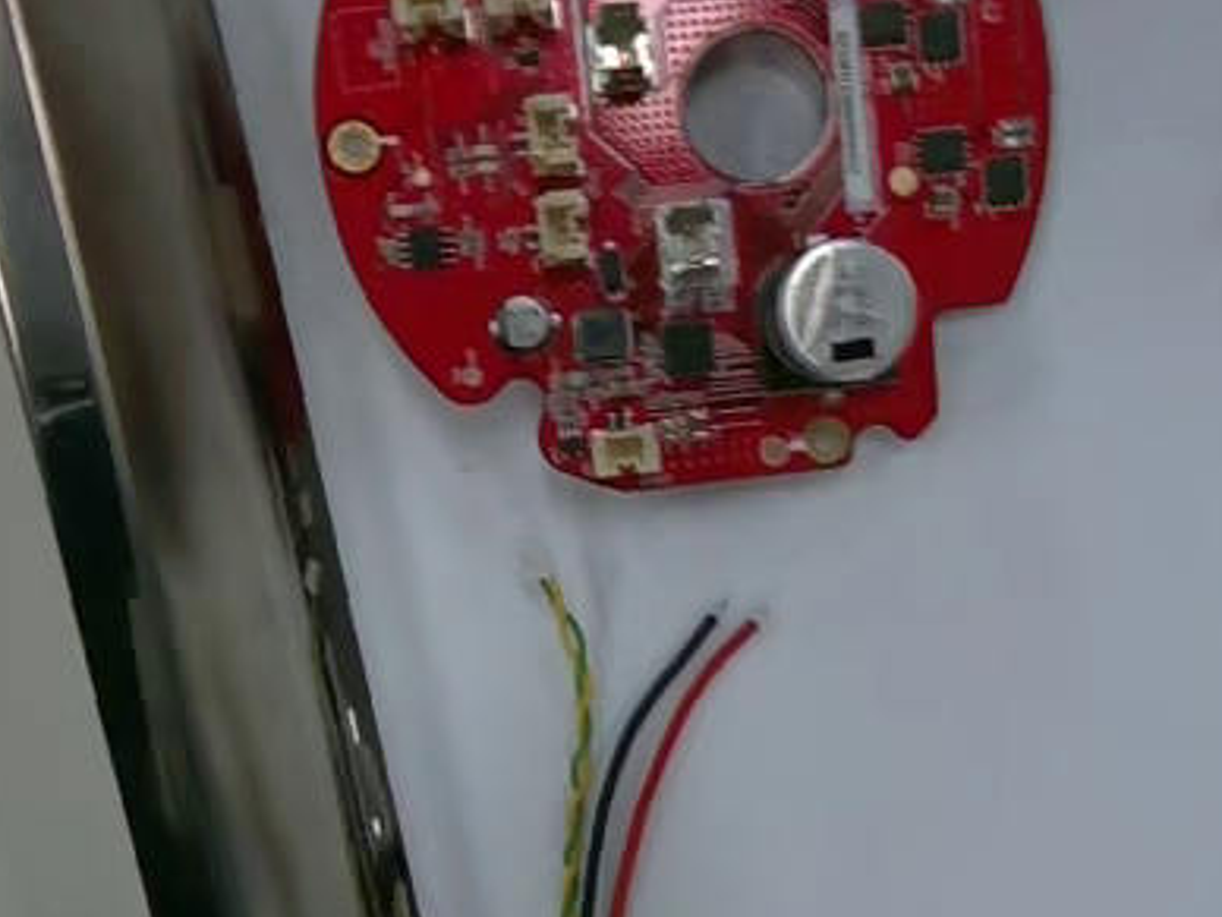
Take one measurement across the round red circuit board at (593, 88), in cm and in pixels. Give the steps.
Actual span ≈ 9.0 cm
Endpoints: (315, 119), (1045, 38)
Span in pixels = √((1045 - 315)² + (119 - 38)²) = 734 px
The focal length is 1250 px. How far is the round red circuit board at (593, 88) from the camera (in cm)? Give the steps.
Distance = focal length · actual span / span in pixels = 1250 · 9.0 / 734 = 15.3 cm
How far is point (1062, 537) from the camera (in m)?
0.163
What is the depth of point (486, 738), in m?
0.178
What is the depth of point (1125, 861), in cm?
16.9
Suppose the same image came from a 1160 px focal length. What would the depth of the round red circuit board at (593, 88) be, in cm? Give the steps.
Distance = focal length · actual span / span in pixels = 1160 · 9.0 / 734 = 14.2 cm
